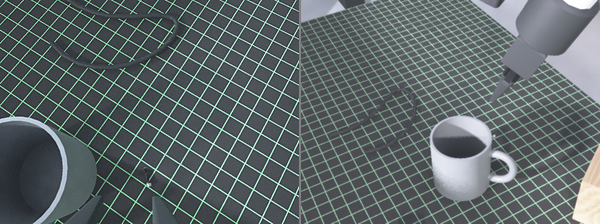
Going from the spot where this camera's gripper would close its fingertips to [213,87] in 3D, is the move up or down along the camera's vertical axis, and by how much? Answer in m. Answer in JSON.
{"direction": "up", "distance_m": 0.077}

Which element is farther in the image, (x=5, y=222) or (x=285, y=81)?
(x=285, y=81)

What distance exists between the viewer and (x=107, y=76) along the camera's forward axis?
0.842 feet

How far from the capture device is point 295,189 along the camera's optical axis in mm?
221

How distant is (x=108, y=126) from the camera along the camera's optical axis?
241 millimetres

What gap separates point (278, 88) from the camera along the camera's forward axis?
0.25 meters

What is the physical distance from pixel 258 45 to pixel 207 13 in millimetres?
72

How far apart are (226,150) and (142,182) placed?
3.57 inches

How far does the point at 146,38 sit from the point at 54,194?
195 mm

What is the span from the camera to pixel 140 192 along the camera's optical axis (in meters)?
0.22

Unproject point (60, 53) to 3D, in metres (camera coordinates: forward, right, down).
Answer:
(0.260, -0.101, -0.066)

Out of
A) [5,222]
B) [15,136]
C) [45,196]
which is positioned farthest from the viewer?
[45,196]

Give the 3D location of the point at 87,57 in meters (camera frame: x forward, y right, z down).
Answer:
(0.263, -0.072, -0.062)

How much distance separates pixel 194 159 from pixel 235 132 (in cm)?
5.1

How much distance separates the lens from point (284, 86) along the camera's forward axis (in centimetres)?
25.0

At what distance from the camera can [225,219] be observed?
0.21 meters

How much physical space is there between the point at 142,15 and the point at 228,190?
0.21 metres

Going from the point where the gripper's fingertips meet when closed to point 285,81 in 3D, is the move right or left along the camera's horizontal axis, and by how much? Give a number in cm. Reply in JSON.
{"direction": "right", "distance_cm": 16.2}

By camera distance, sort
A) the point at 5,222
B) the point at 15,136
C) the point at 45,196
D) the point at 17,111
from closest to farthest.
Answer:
the point at 5,222, the point at 15,136, the point at 45,196, the point at 17,111

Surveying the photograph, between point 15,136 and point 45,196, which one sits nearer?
point 15,136

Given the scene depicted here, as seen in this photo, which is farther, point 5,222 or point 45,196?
point 45,196

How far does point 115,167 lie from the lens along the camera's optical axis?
22.9 cm

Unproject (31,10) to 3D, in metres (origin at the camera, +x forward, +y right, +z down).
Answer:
(0.282, -0.146, -0.125)

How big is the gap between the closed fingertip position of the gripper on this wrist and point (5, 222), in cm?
10.4

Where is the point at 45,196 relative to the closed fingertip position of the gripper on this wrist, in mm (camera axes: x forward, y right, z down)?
(88, -88, 31)

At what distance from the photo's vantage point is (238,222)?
0.702 ft

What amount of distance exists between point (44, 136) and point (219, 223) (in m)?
0.18
